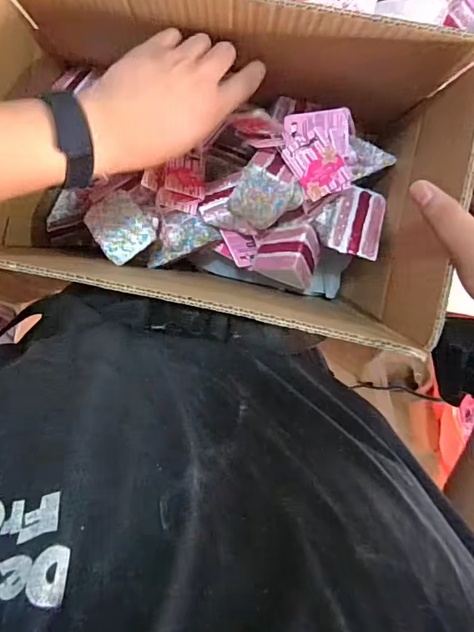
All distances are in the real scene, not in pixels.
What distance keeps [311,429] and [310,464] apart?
0.108 feet

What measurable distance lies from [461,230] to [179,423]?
0.768 feet

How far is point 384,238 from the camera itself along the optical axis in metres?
0.496

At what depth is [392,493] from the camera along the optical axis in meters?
0.254

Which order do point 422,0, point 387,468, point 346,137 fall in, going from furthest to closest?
point 422,0 → point 346,137 → point 387,468

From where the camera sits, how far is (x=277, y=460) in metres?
0.246

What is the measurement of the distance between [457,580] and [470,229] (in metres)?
0.212

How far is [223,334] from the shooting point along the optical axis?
374 millimetres

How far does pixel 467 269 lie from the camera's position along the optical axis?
1.114ft

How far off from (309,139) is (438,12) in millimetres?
321

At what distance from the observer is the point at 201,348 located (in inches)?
13.63

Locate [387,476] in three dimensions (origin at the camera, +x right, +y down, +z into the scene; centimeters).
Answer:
(7.8, 8.3, 26.5)

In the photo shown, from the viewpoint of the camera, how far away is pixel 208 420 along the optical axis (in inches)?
10.11

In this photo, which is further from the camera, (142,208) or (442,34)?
(142,208)

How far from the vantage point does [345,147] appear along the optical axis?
1.500 ft

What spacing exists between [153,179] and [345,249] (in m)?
0.212

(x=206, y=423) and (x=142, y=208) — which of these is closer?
(x=206, y=423)

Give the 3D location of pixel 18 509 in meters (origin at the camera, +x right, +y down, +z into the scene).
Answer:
(-0.074, 0.065, 0.159)

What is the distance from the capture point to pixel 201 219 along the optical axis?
19.80 inches

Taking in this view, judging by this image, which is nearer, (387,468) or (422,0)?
(387,468)

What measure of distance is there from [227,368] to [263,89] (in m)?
0.327

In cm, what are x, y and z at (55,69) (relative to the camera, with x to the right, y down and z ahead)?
(-19.1, -25.9, 45.3)

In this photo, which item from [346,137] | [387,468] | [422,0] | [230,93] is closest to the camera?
[387,468]
